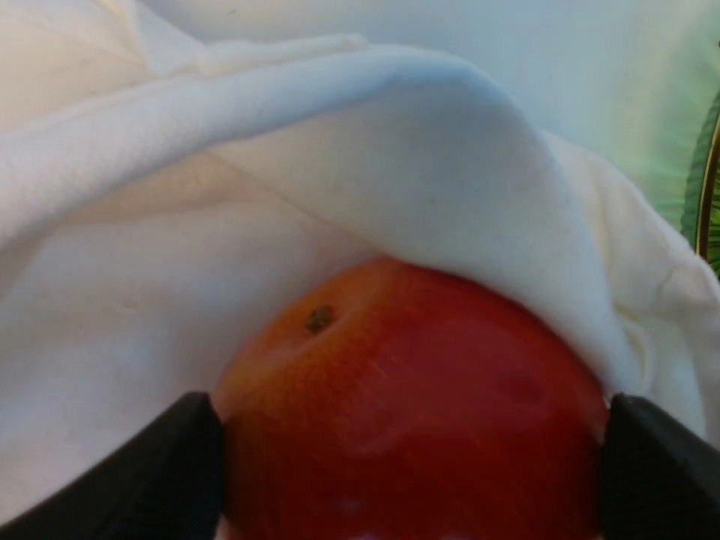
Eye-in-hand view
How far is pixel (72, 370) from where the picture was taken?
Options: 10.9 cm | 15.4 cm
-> 15.4 cm
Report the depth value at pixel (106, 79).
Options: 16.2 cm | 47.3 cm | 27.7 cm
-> 16.2 cm
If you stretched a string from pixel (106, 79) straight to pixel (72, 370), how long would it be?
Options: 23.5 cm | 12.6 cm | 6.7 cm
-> 6.7 cm
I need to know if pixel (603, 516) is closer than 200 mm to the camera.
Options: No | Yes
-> Yes
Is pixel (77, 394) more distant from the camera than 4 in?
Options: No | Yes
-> Yes
